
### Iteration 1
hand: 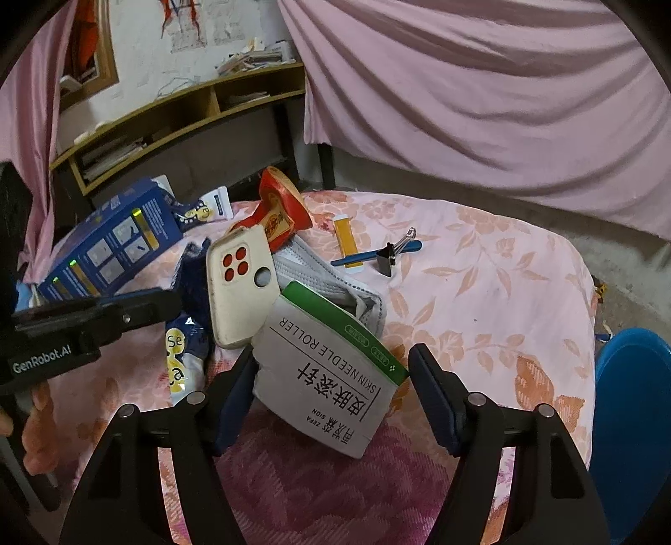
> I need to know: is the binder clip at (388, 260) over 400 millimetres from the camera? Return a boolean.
False
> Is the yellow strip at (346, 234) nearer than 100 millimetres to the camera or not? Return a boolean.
False
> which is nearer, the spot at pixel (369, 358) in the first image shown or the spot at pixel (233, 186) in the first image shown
The spot at pixel (369, 358) in the first image shown
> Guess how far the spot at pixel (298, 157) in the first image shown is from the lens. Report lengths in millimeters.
1371 millimetres

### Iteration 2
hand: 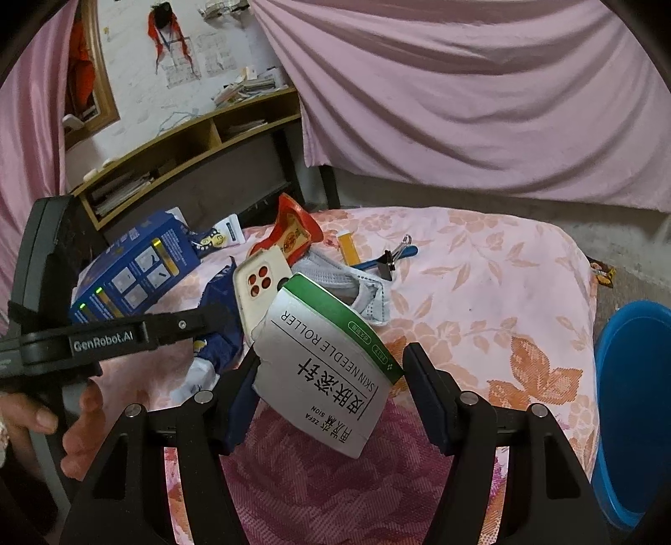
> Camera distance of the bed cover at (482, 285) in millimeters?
179 millimetres
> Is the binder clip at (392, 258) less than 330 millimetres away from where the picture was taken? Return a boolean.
True
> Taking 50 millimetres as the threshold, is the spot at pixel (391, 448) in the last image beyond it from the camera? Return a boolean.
True
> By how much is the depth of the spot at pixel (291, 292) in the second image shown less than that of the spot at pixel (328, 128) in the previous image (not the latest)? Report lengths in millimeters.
893 millimetres
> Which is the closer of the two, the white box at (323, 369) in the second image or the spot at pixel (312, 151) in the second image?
The white box at (323, 369) in the second image
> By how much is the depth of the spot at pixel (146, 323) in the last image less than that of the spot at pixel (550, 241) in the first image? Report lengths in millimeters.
73 millimetres
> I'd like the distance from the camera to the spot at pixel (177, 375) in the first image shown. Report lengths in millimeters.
111 millimetres
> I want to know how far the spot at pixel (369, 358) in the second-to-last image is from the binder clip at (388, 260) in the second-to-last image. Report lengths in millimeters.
109 millimetres
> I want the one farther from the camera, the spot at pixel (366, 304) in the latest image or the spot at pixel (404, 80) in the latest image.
The spot at pixel (404, 80) in the latest image
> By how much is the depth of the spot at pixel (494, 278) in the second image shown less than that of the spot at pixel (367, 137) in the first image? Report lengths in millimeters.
735 millimetres
